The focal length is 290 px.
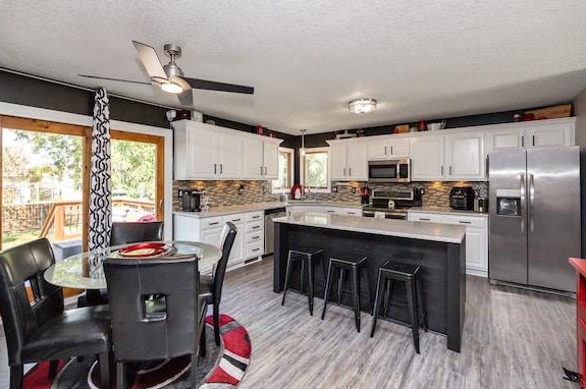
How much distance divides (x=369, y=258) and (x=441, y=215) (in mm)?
2125

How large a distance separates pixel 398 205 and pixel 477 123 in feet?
6.00

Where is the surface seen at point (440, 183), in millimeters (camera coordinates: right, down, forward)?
(2634, -188, 5084)

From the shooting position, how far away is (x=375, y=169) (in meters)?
5.46

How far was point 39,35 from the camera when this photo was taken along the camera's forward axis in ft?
7.56

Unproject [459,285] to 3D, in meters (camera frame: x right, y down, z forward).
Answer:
(1.39, 0.77, 2.38)

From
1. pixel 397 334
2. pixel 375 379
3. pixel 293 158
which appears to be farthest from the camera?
pixel 293 158

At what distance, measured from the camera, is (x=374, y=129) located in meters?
5.87

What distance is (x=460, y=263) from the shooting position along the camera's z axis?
236cm

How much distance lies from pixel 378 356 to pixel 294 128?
4.70 m

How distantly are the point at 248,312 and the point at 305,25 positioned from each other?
275 centimetres

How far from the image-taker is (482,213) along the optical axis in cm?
423

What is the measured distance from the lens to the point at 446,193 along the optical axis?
16.5 feet

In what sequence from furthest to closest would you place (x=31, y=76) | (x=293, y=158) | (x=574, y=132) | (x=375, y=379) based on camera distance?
(x=293, y=158) → (x=574, y=132) → (x=31, y=76) → (x=375, y=379)

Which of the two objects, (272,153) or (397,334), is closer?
(397,334)

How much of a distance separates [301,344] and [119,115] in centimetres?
360

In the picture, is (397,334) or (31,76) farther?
(31,76)

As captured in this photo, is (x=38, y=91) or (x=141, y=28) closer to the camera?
(x=141, y=28)

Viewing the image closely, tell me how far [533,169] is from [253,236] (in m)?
4.12

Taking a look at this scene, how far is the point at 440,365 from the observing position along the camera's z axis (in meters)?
2.18

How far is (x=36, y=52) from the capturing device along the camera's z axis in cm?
261

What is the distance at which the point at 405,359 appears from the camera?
7.36 ft

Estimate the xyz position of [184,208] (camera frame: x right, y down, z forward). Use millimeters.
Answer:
(-1663, 216, 4485)
